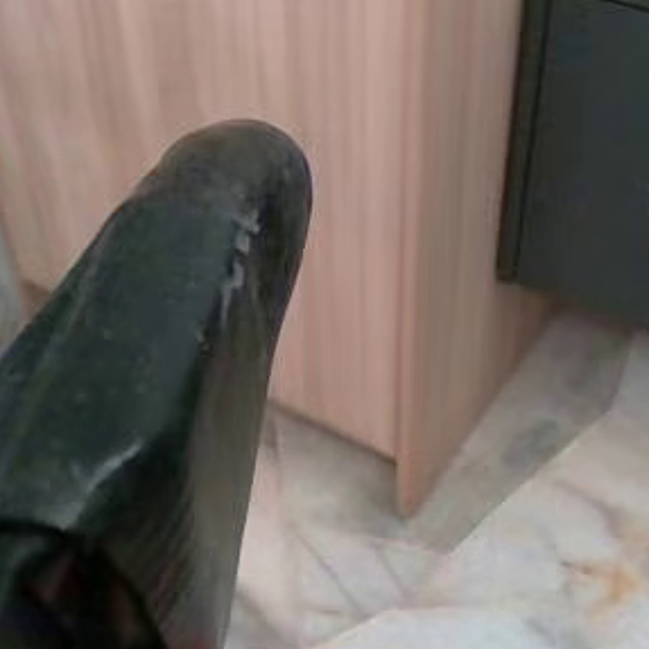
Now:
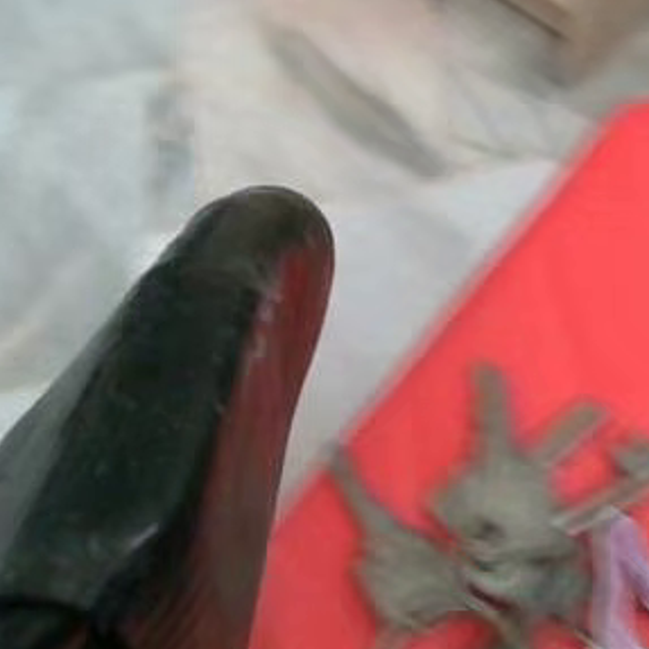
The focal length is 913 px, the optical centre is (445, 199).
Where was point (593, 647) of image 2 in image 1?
out of view
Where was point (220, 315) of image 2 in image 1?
on the gripper
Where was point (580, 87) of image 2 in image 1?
[419, 514]
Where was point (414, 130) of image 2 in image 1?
[260, 605]
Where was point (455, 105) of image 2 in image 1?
[299, 565]
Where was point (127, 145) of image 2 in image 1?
out of view
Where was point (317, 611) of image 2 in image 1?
out of view
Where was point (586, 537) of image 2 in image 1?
out of view
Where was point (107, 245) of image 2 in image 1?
out of view
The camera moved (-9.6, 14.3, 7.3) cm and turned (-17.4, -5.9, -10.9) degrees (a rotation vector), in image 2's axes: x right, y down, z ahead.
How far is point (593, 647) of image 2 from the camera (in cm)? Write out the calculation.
Same point in image 1: out of view, so can't triangulate
Estimated depth ≈ 22.6 cm
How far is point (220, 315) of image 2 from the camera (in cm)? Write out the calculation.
Same point in image 1: it moves with the camera, so can't triangulate
Estimated depth ≈ 6.8 cm
